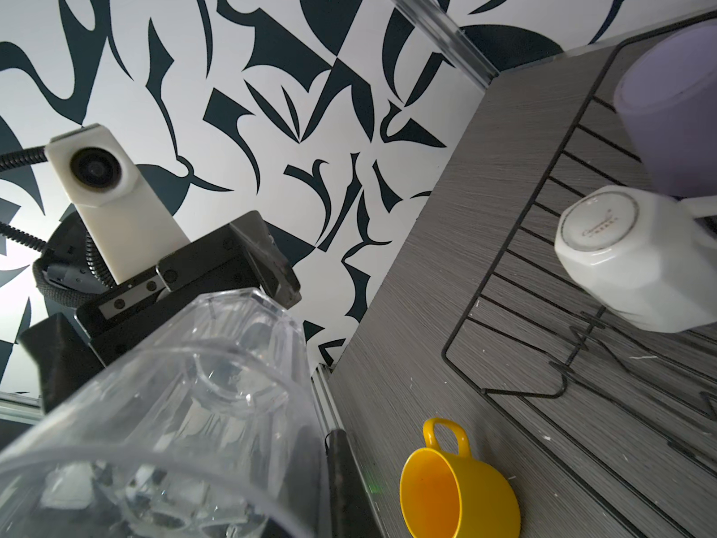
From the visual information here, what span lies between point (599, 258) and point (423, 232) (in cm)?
38.7

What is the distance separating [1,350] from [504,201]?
3.071 ft

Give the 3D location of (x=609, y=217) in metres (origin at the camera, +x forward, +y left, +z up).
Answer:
(0.229, -0.169, 0.033)

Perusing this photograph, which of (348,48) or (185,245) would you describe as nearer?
(185,245)

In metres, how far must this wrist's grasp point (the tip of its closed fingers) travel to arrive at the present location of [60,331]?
0.140

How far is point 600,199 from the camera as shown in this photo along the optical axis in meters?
0.238

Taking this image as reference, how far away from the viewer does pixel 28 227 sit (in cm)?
45.6

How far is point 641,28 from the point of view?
440 mm

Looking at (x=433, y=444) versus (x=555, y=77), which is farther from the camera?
(x=555, y=77)

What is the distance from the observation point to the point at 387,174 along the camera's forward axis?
64.8cm

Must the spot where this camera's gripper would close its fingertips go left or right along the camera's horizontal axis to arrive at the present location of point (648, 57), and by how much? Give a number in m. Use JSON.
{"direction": "right", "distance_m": 0.203}

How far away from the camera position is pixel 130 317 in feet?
0.540

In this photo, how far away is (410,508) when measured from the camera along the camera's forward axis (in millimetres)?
322

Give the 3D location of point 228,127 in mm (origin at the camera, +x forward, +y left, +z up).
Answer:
(517, 237, 238)

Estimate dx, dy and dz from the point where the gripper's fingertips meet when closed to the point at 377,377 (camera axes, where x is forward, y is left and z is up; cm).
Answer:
(47.2, -4.1, -13.7)

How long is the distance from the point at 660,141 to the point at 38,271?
0.457 meters

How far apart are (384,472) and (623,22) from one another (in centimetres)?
67.3

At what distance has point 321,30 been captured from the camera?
0.521 m

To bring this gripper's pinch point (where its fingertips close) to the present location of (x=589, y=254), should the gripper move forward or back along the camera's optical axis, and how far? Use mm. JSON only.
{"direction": "forward", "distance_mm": 139}

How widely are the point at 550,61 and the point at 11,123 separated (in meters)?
0.874

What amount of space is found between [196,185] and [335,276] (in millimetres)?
332

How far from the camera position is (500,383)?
0.387 metres

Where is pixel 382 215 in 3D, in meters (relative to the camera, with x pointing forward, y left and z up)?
(0.674, -0.047, 0.109)

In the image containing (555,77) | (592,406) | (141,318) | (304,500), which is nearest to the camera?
(304,500)

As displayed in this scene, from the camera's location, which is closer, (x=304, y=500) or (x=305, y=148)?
(x=304, y=500)

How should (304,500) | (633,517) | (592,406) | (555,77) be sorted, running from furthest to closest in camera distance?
(555,77) → (592,406) → (633,517) → (304,500)

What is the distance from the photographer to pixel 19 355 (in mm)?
509
